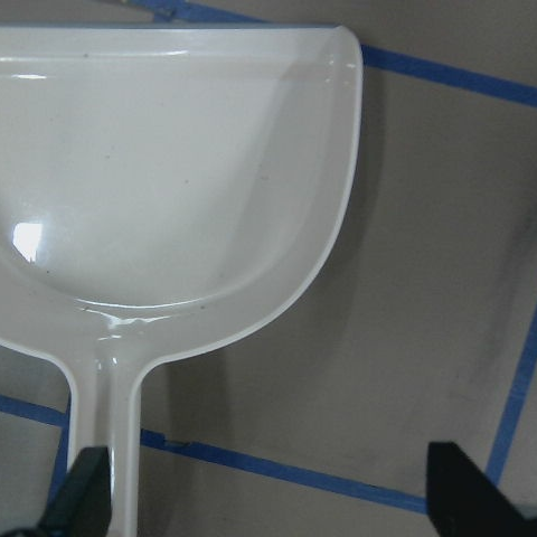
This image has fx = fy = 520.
What lateral offset separates the white dustpan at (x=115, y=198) from the gripper's fingertips?
7.5 centimetres left
Gripper vs the white dustpan in the camera picture: move up or move down to point straight at it?
up
